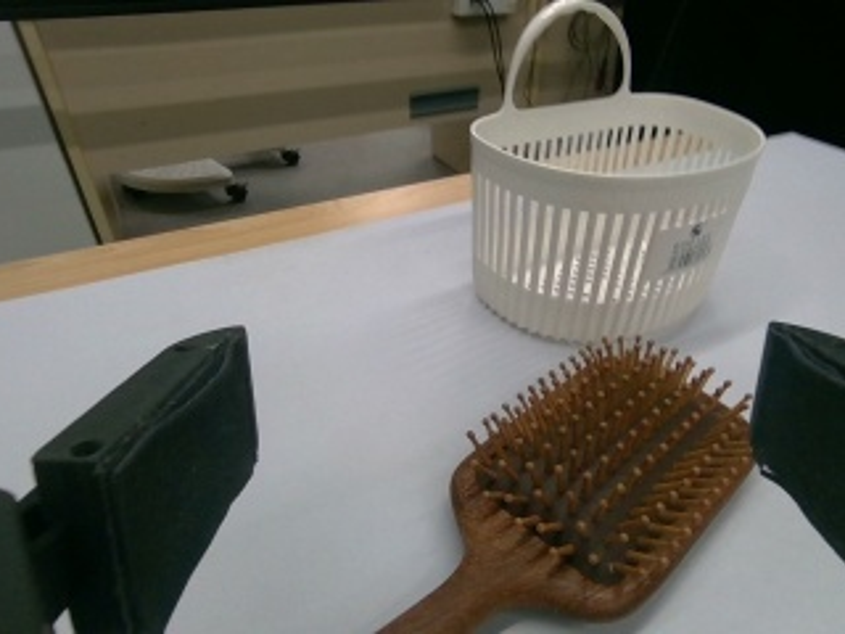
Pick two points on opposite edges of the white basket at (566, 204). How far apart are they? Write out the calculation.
True span ≈ 14.8 cm
Opposite edges: (477, 121), (719, 252)
Span in the image = √((719 − 477)² + (252 − 121)²) = 275 px
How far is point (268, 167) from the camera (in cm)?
209.3
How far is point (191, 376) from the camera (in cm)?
7.6
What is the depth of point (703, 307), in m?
0.35
